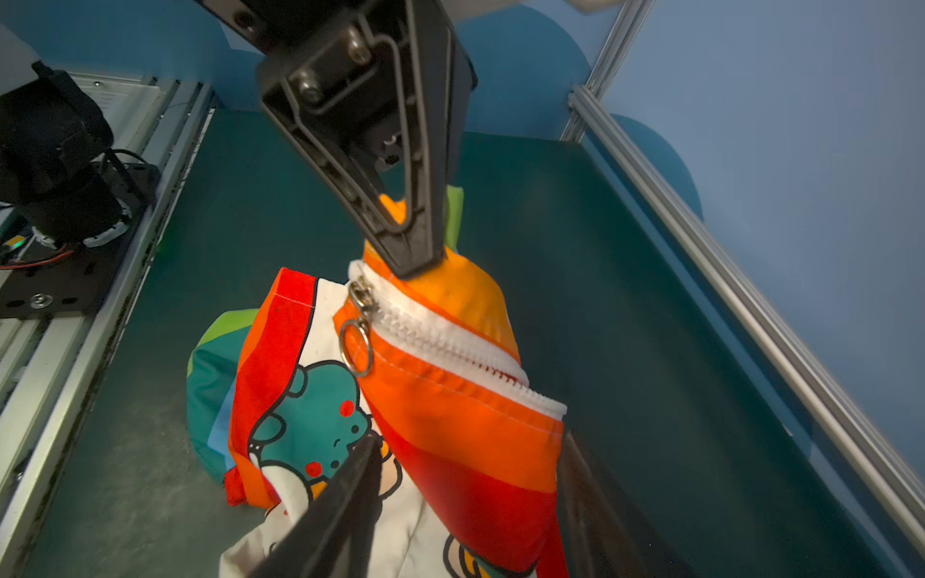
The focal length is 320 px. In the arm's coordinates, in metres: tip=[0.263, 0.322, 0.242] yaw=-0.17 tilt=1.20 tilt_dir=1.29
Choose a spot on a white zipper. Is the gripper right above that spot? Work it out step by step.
White zipper: at (440, 345)
Spot straight below the gripper: (398, 514)
Offset right in the image ~ -0.010 m (as if seen from straight overhead; perspective puts the point's pixel right of the landing spot)
Offset up in the image ~ 0.023 m
Image right, in the arm's axes = (cos(yaw), sin(yaw)) = (cos(-0.17), sin(-0.17)) = (0.986, -0.169)
Image up, in the arm's axes = (-sin(yaw), cos(yaw)) = (0.169, 0.986)
Move = offset right * image right + offset up * image up = -0.010 * (0.986, -0.169) + 0.023 * (0.169, 0.986) = (-0.006, 0.024) m
Target = tip + move = (0.263, 0.322) + (-0.006, 0.024) = (0.257, 0.346) m
Length of the move = sqrt((-0.006)**2 + 0.024**2) = 0.025 m
Lined up (within 0.02 m)? 0.025 >= 0.02, so no
